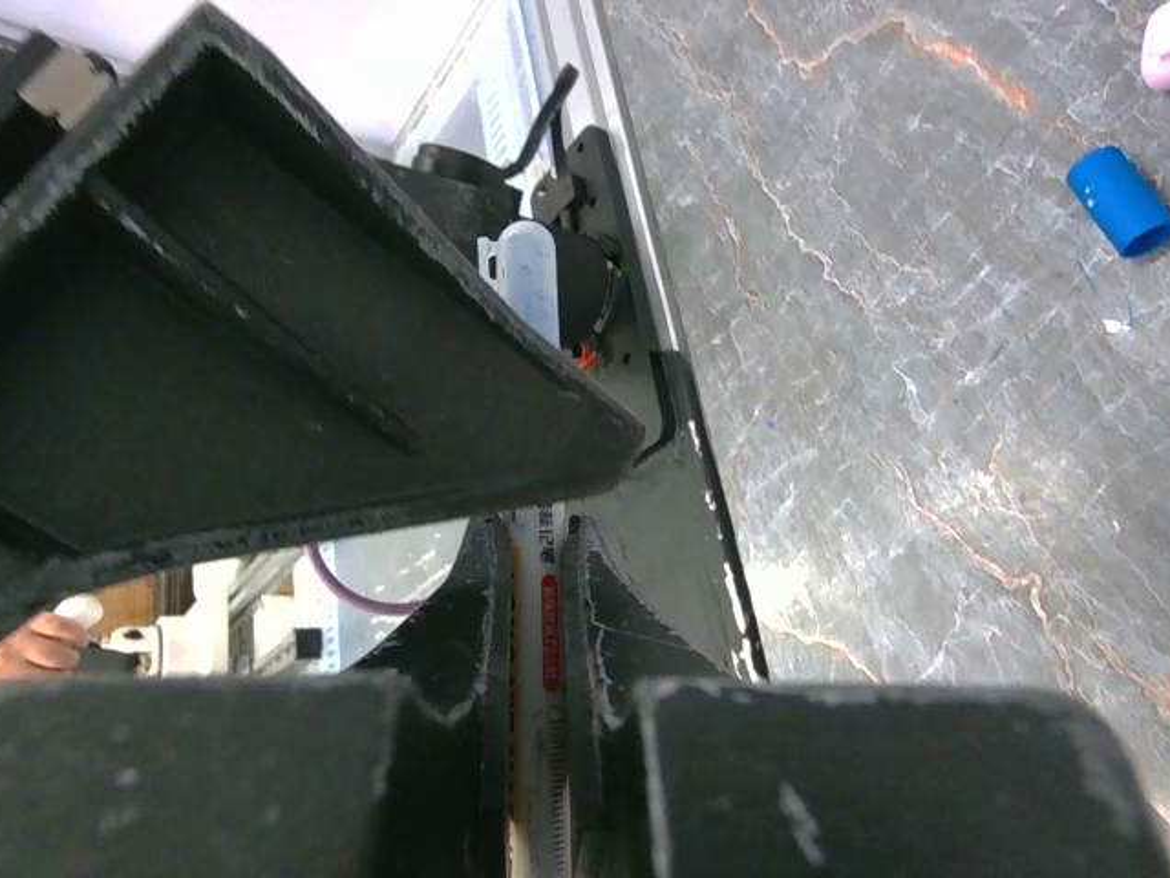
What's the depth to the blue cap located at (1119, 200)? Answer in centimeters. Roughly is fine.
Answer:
Around 22 cm.
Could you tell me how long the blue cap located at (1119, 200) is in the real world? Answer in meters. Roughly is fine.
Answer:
0.03 m or so.
